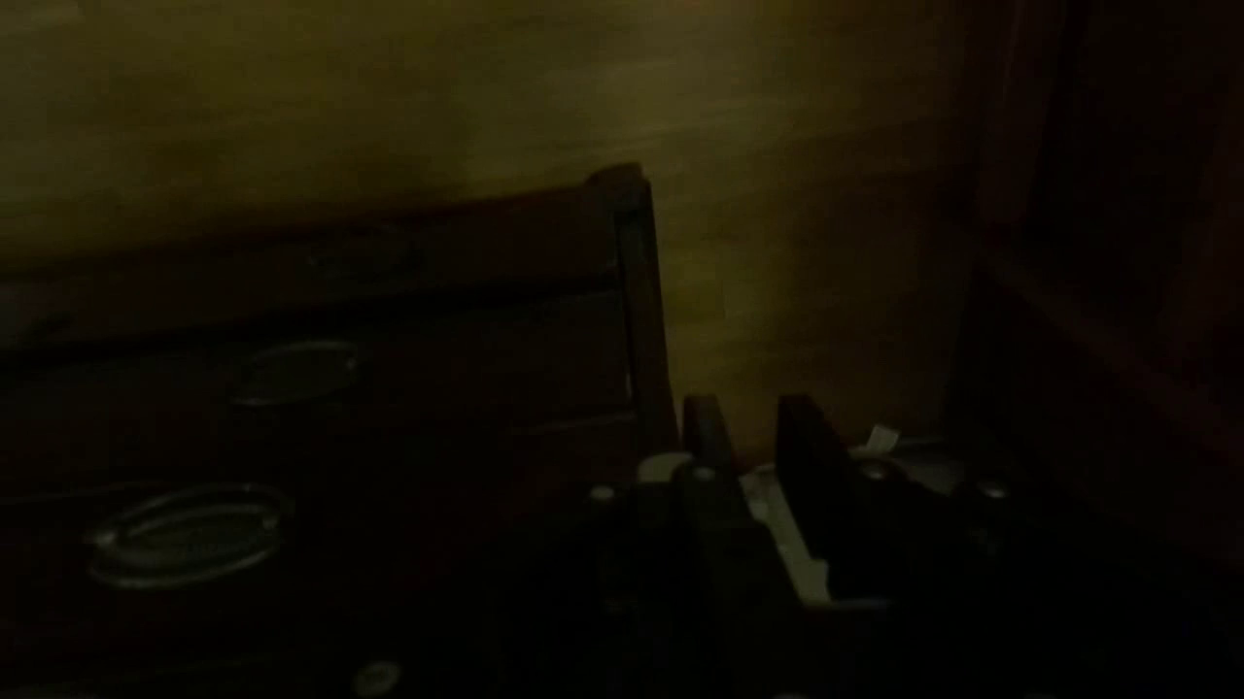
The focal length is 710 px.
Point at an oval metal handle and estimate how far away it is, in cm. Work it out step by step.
Position in the image: (190, 537)
Edges: (91, 555), (282, 519)
Size in the image = √((282 - 91)² + (555 - 519)²) = 194 px
Real size ≈ 9.8 cm
Depth = focal length × real size / size in the image = 710 × 9.8 / 194 = 35.9 cm
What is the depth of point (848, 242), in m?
0.959
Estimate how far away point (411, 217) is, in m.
0.747
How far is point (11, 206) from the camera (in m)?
0.873
